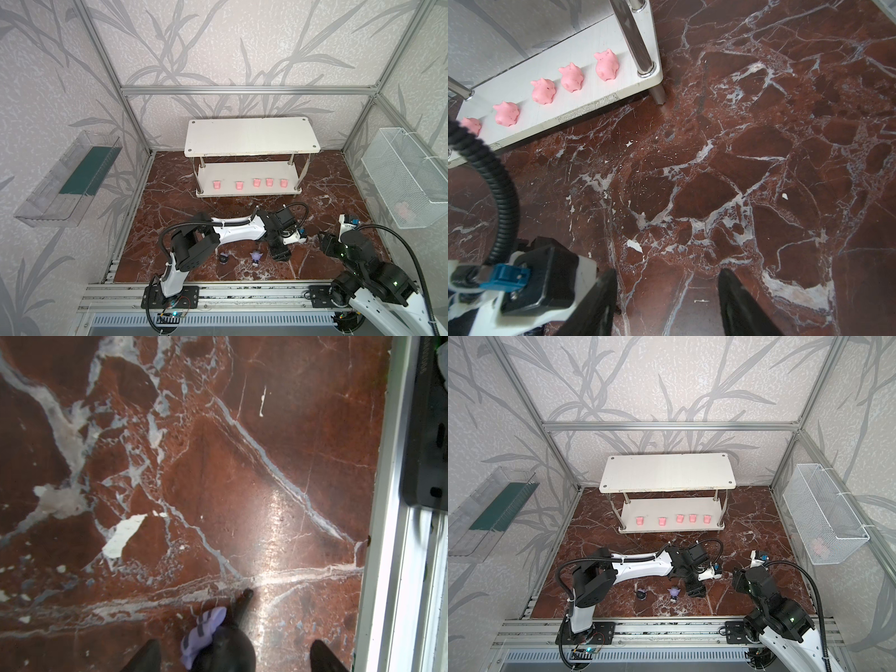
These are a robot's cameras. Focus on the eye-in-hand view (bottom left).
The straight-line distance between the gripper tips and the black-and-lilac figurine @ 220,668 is 0.014 m.
